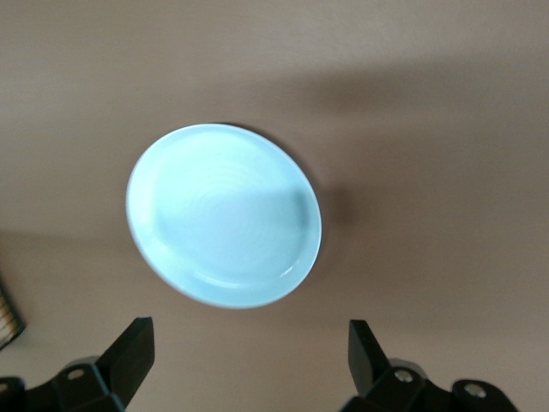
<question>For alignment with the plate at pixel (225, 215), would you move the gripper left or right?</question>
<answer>Left.</answer>
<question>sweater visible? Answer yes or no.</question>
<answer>No.</answer>
